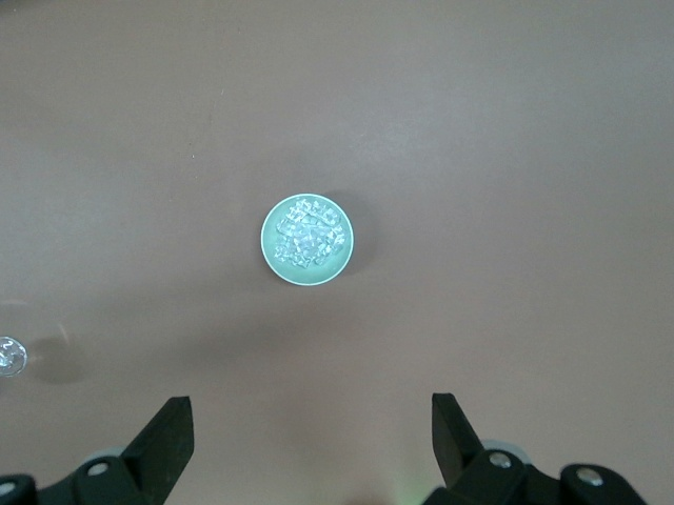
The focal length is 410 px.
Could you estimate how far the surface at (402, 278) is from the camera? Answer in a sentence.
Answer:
From where the picture was taken, the surface at (402, 278) is about 64.5 cm away.
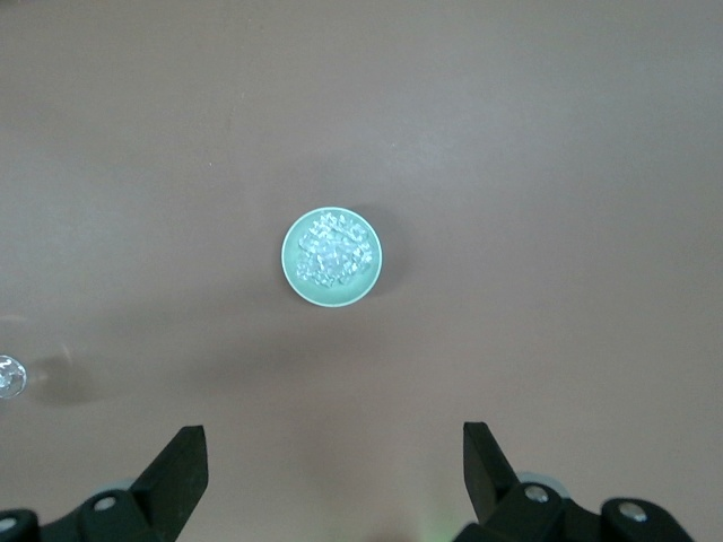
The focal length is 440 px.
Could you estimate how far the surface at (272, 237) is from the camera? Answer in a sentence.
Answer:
From where the picture was taken, the surface at (272, 237) is about 63.2 cm away.
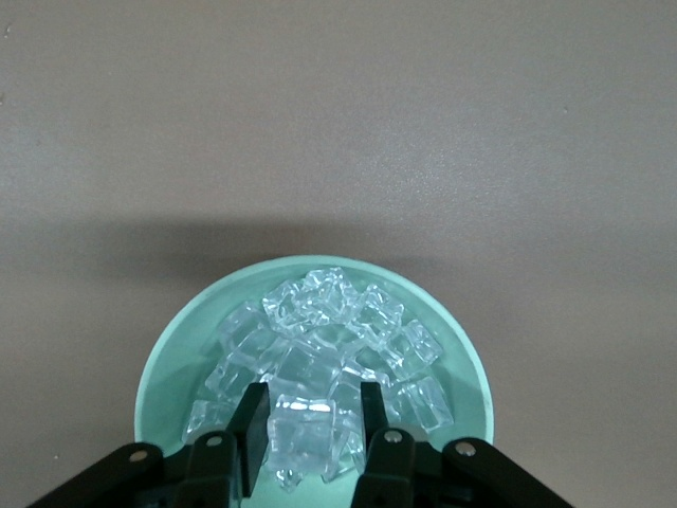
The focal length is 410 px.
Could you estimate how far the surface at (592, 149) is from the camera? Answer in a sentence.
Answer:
From where the picture was taken, the surface at (592, 149) is about 19.0 cm away.
